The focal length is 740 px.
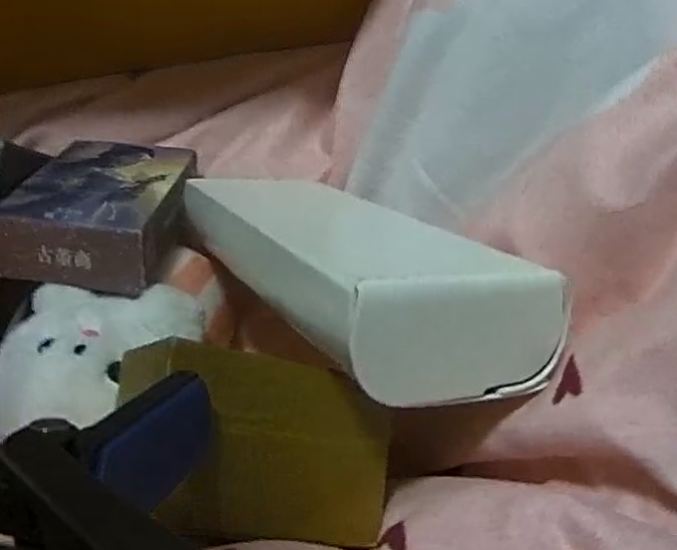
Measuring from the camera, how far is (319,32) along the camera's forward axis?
0.322 meters

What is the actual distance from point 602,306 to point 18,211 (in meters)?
0.182

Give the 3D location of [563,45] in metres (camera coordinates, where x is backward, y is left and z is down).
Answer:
(-0.219, -0.070, -0.072)

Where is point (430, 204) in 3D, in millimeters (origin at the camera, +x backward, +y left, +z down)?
(-252, -31, -24)

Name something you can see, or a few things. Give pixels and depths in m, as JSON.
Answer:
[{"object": "gold box", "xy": [287, 464], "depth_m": 0.169}, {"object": "white plush", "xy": [68, 364], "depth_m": 0.212}, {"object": "small dark printed box", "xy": [98, 215], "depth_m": 0.235}, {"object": "white carton", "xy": [387, 294], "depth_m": 0.156}]

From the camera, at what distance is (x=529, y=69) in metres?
0.226

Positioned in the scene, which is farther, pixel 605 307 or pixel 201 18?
pixel 201 18

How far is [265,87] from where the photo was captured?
31.9 centimetres

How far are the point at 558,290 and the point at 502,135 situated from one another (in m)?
0.079

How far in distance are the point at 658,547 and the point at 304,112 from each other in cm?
23.2

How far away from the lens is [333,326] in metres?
0.163

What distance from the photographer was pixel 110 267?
0.763ft

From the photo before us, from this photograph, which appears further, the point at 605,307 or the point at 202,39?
the point at 202,39

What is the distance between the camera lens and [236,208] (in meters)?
0.230

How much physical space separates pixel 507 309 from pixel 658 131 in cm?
6.5

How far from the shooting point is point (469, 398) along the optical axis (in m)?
0.170

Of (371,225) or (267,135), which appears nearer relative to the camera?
(371,225)

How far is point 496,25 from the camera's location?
23.4 cm
